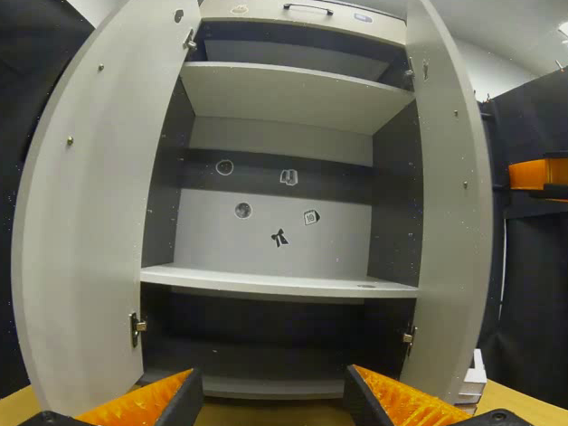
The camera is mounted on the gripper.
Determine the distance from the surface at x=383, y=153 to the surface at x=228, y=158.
38 centimeters.
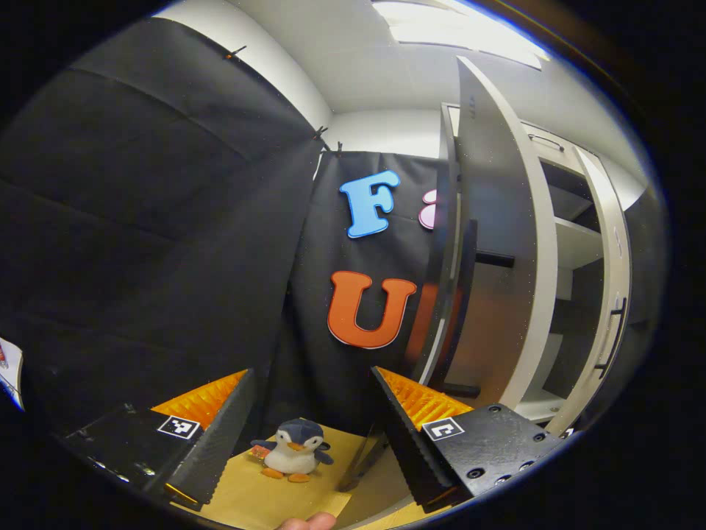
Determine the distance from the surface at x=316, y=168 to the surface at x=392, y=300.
81 centimeters.
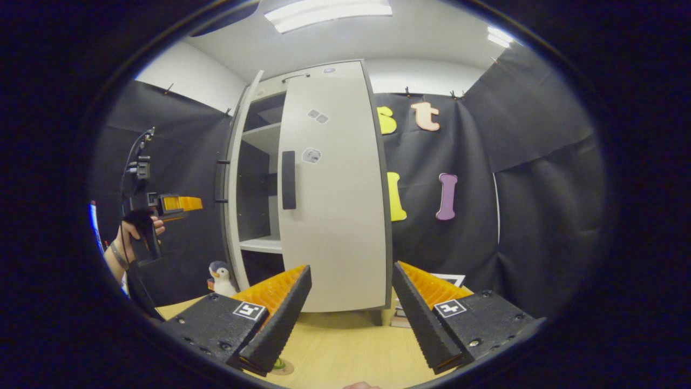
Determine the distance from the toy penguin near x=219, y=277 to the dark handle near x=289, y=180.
42 centimeters.
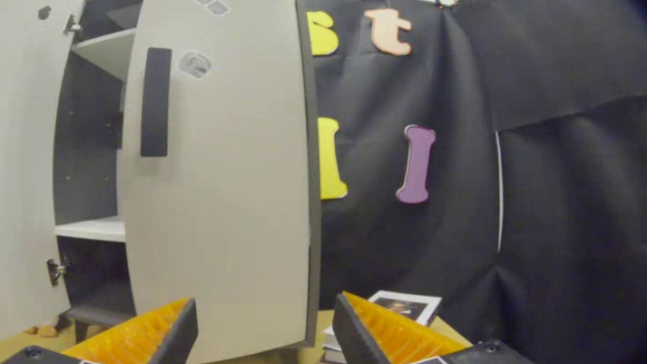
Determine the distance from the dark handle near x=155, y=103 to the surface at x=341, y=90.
73 centimeters.
